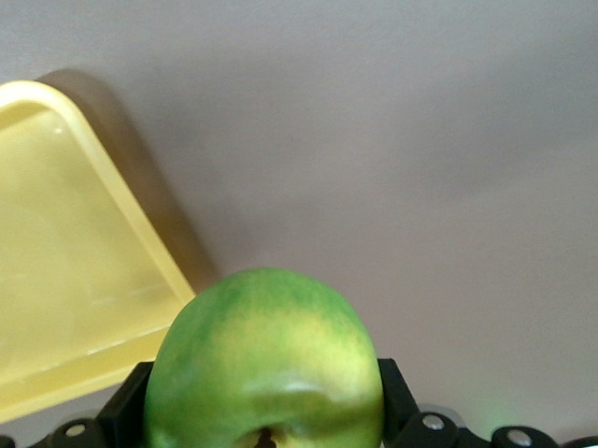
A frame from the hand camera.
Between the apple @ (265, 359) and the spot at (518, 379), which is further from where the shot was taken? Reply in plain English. Between the spot at (518, 379) and the apple @ (265, 359), the greater distance from the camera belongs to the spot at (518, 379).
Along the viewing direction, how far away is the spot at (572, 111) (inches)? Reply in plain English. The camera is separated from the spot at (572, 111) by 12.8 in.
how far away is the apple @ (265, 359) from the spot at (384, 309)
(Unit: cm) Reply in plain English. From the spot at (384, 309) to the apple @ (265, 359) it is 31.0 cm.
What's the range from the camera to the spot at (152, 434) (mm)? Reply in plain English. The spot at (152, 434) sits 119 mm from the camera.
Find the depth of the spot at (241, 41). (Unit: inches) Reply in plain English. The spot at (241, 41) sits 11.4 in from the camera.
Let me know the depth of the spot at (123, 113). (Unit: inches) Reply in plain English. Along the camera's viewing axis, the spot at (123, 113) is 12.1 in out.
